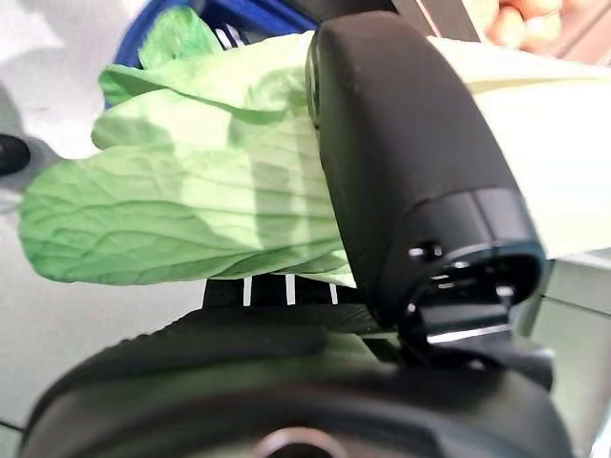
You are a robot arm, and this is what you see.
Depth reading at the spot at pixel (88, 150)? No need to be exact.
Roughly 52 centimetres.
